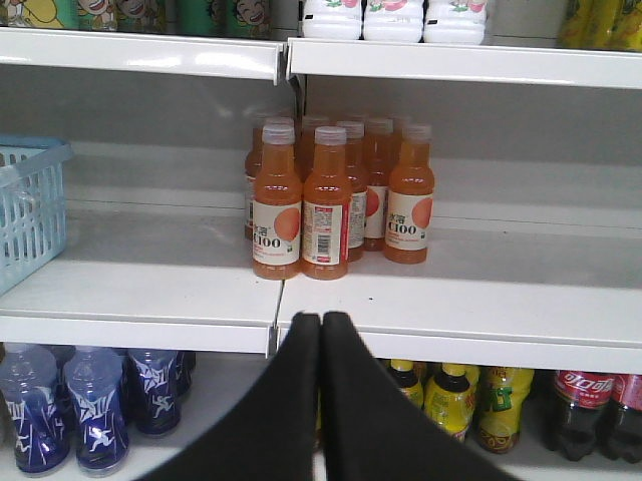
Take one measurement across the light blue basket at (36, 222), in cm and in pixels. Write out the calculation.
Real size: about 18.0 cm
Edge pixels: (36, 137), (36, 269)
Size in pixels = 269 - 137 = 132 px
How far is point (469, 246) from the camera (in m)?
0.791
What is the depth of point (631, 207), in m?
0.838
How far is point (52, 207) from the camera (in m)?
0.654
